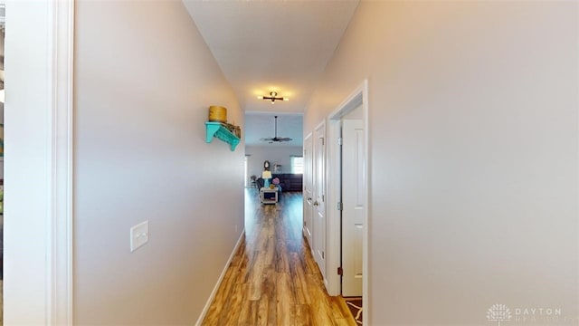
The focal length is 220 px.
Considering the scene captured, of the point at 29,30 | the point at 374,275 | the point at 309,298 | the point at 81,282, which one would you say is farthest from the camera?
the point at 309,298

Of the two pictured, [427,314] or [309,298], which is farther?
[309,298]

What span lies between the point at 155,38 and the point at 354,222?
230 centimetres

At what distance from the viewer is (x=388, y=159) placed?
3.91 feet

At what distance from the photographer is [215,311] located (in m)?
2.15

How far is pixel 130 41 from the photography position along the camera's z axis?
1.07 m

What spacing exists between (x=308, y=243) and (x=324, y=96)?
262 centimetres

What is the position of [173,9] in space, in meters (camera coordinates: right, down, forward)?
(-0.77, -1.02, 1.49)

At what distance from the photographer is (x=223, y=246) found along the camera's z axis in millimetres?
2854

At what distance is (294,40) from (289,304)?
8.53 feet

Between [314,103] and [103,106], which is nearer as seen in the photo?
[103,106]

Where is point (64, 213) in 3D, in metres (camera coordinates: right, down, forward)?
(-0.73, 0.16, 0.73)

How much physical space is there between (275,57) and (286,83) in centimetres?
78

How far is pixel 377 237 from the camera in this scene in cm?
130

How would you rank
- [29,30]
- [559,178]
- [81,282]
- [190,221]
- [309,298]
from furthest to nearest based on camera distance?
[309,298] → [190,221] → [81,282] → [29,30] → [559,178]

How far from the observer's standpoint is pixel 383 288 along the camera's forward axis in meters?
1.25

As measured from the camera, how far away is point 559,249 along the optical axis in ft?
1.58

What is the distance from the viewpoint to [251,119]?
21.9 ft

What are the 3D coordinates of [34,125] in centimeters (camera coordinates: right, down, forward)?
(-78, -11, 68)

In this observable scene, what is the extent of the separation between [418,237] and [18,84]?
1.50 m

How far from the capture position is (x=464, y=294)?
2.39ft

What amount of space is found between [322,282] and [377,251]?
1672 mm
